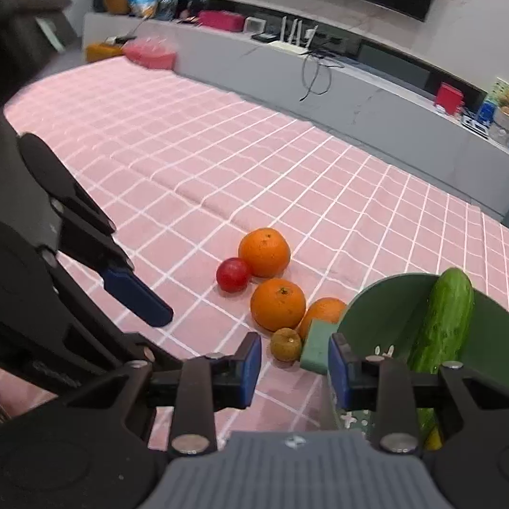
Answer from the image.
Q1. Of the cucumber and the small red fruit at column 233, row 274, how many sit further left in the photo than the small red fruit at column 233, row 274: one or none? Return JSON.
A1. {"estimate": "none"}

Q2. A vertical partition drawn in the image halfway between the cucumber and the small red fruit at column 233, row 274 splits the picture in two. Which part holds the small red fruit at column 233, row 274: right or left? Return JSON.
A2. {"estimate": "left"}

